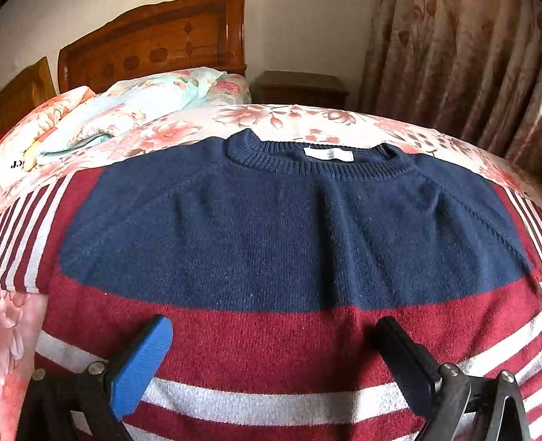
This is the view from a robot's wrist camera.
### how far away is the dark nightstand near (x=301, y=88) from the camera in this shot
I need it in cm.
Approximately 117.2 cm.

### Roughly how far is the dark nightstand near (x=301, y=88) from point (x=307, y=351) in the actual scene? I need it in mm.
Roughly 1341 mm.

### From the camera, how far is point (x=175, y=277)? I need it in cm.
12.5 cm or so.

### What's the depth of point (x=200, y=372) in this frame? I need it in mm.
Point (x=200, y=372) sits about 92 mm away.

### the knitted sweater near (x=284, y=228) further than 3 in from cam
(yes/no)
yes

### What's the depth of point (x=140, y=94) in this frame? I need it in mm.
Somewhere near 666 mm.

